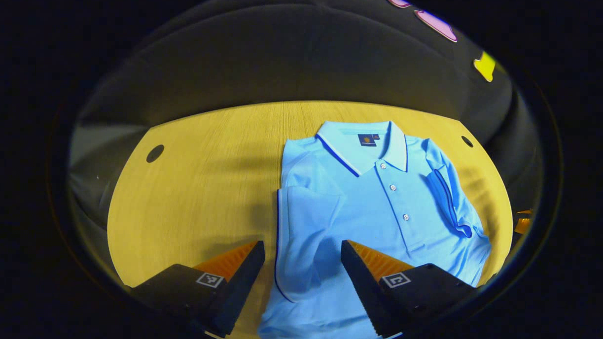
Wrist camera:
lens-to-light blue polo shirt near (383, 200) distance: 17.6 centimetres
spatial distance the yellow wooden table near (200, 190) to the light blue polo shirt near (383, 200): 24.8 centimetres
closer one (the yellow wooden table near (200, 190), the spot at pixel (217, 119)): The yellow wooden table near (200, 190)
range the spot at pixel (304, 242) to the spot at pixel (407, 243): 12.2 centimetres
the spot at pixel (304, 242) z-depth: 14.2 centimetres
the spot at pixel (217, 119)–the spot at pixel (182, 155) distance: 12.4 centimetres
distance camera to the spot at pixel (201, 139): 26.6 centimetres
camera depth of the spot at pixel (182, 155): 24.0 centimetres
